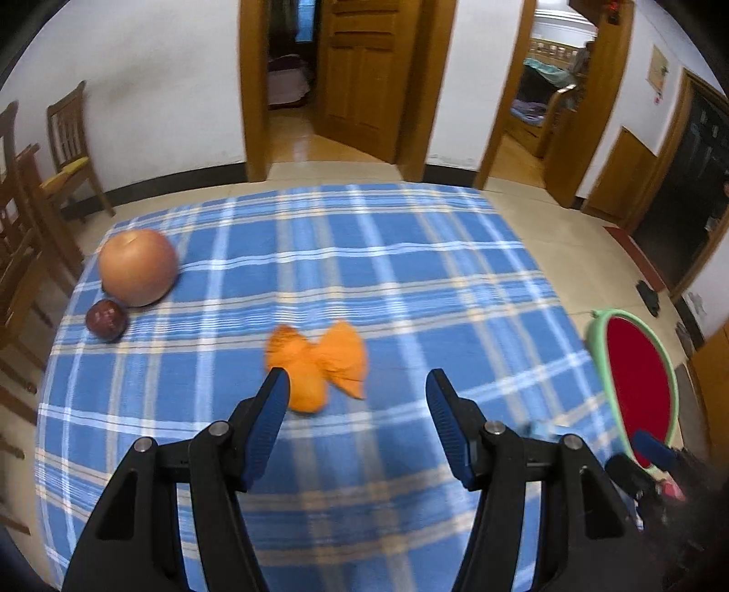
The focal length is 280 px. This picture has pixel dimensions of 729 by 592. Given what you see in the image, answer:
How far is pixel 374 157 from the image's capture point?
170.3cm

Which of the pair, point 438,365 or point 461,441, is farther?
point 438,365

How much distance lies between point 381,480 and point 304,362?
0.284 feet

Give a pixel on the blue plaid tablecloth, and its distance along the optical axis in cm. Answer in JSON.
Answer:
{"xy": [365, 273], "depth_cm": 24.4}

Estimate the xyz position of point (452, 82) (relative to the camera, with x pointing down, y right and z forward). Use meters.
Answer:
(-1.098, 0.457, 1.031)

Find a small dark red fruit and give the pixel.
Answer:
(106, 320)

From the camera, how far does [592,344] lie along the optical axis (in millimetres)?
234

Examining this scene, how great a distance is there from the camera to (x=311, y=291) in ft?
0.743

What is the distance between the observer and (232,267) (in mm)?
236

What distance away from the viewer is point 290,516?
12.4 cm

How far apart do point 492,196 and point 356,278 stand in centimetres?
170.4

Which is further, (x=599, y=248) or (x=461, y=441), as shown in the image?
(x=599, y=248)

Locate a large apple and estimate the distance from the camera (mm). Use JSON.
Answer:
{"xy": [138, 266], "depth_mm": 169}

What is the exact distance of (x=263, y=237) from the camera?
264 mm

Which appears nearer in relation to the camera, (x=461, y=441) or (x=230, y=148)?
(x=461, y=441)

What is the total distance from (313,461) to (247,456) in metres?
0.098

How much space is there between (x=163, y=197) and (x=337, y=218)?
1.620 metres

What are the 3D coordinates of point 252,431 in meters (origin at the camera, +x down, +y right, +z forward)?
(0.039, -0.033, 0.074)

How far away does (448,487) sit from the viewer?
14.1cm

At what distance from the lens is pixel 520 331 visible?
0.718 ft
